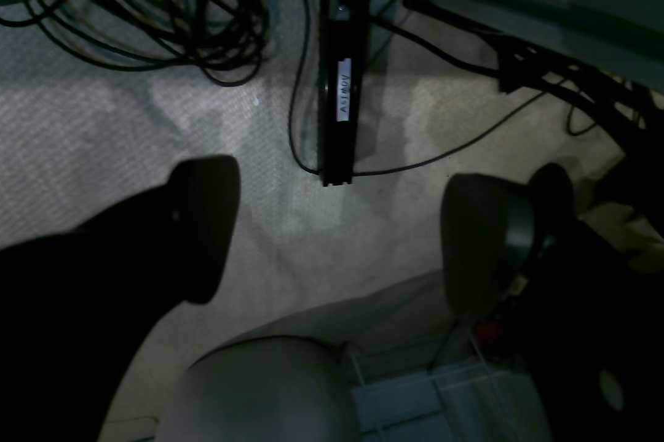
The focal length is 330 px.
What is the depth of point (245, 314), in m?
1.045
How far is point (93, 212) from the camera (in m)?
0.672
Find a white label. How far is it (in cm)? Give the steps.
Pixel: (343, 93)
Edges: (342, 121), (345, 58)
Span in the image = √((345 - 342)² + (121 - 58)²) = 63 px
True span ≈ 10.8 cm
Distance = focal length · true span / span in the image = 330 · 10.8 / 63 = 56.6 cm
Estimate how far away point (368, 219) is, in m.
0.918
